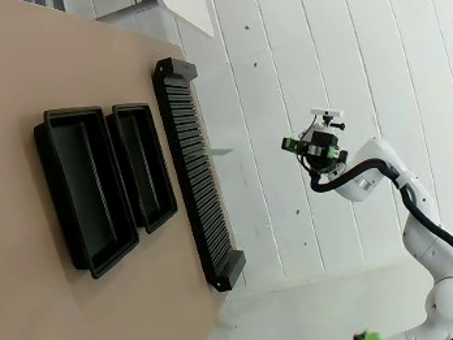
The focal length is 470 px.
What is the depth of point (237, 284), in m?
2.193
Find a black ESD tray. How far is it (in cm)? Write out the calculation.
Pixel: (76, 150)
Opposite edges: (64, 110), (110, 268)
Apparent size = sqrt((110 - 64)^2 + (268 - 110)^2) = 165 px
Physical size: about 18.9 cm
Distance from the camera = focal length * physical size / apparent size = 470 * 18.9 / 165 = 53.8 cm
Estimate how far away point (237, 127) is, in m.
2.096
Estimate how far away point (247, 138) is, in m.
2.100
